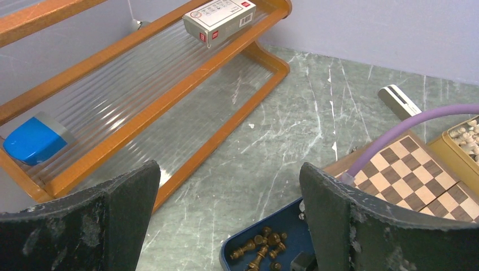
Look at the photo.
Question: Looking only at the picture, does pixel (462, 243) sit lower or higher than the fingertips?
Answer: Pixel (462, 243) is lower in the picture.

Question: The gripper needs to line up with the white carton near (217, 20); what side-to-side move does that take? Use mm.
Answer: I'd say 30 millimetres left.

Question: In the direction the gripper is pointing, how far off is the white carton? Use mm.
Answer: Around 294 millimetres forward.

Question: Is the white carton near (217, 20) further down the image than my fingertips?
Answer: No.

